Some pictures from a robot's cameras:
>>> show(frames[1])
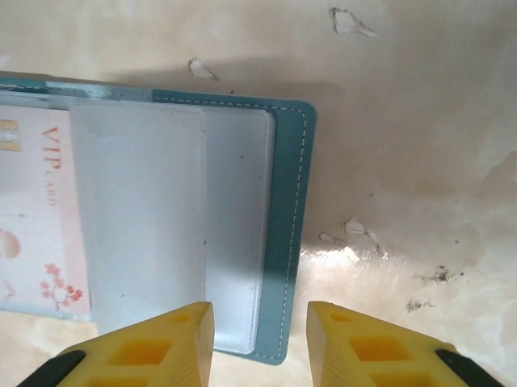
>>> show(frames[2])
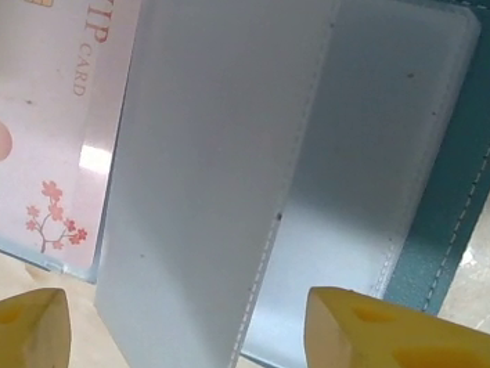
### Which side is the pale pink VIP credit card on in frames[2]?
left

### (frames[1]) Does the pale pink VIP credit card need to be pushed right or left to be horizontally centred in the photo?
right

